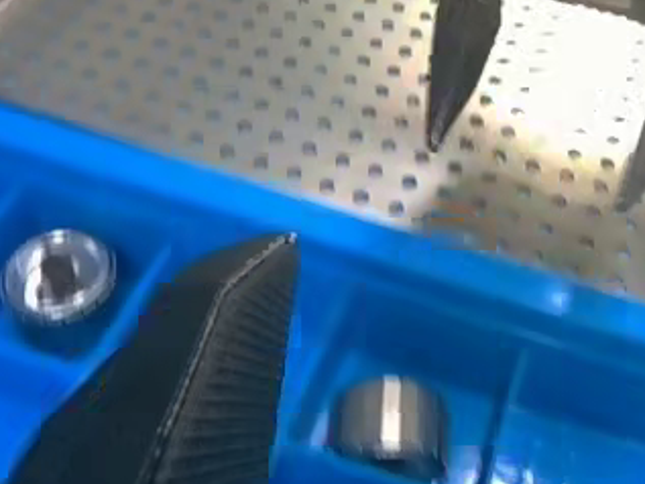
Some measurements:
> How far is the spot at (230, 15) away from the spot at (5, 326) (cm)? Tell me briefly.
Somewhere around 18.0 centimeters.
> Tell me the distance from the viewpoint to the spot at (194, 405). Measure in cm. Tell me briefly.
7.1 centimeters or so.
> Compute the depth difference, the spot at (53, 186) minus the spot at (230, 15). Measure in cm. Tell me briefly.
Looks like -10.8 centimeters.
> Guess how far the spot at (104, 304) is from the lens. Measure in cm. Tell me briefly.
Close to 26.5 centimeters.
